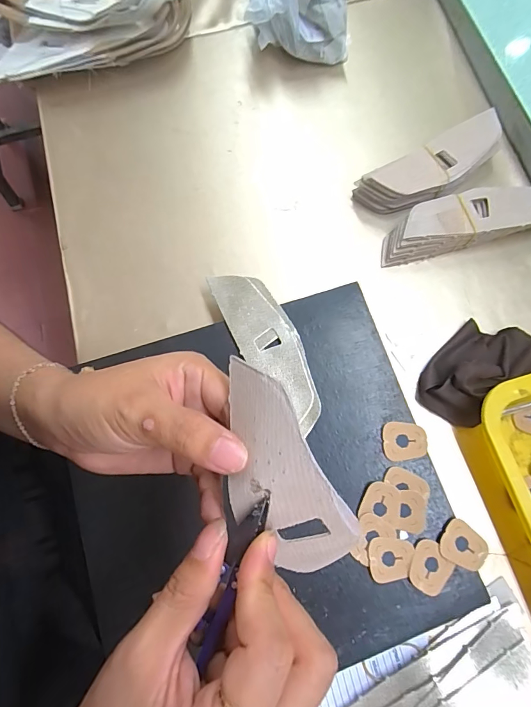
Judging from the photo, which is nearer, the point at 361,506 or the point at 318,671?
the point at 318,671

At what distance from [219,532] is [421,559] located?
0.768ft

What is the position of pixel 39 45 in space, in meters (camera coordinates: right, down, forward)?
(-0.275, -0.376, 0.473)

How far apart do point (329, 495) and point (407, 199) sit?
0.360 meters

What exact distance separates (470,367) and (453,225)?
0.146 meters

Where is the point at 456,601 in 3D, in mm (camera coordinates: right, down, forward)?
(154, 200, 313)

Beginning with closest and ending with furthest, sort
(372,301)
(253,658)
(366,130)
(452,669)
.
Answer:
(253,658)
(452,669)
(372,301)
(366,130)

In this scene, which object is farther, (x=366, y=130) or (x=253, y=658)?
(x=366, y=130)

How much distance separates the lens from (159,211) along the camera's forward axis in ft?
1.388

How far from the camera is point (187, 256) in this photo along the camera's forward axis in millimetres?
411

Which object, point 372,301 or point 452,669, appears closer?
point 452,669

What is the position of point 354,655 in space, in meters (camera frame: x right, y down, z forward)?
(0.070, 0.237, 0.305)

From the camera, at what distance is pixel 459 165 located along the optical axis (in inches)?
16.16

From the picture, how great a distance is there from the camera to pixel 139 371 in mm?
196

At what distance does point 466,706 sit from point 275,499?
0.929ft

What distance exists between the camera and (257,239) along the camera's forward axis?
0.420 meters

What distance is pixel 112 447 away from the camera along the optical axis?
185mm

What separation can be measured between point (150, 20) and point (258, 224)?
0.956 ft

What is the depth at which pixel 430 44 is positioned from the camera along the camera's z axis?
495mm

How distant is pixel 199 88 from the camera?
47.4 centimetres

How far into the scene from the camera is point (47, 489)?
347mm

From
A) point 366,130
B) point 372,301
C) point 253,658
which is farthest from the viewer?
point 366,130

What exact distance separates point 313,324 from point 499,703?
1.080 ft
